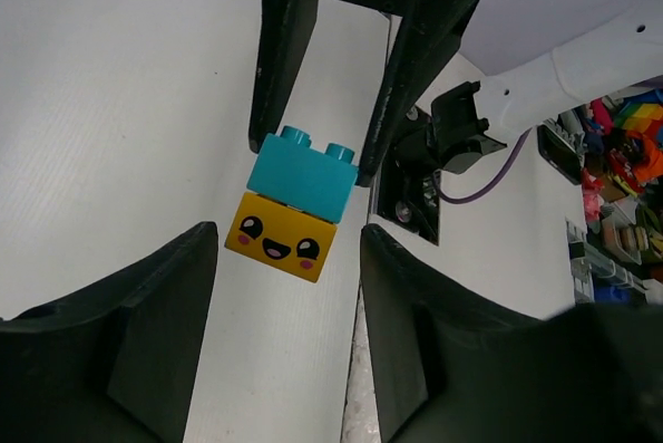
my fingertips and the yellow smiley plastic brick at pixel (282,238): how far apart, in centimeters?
Around 1.6 centimeters.
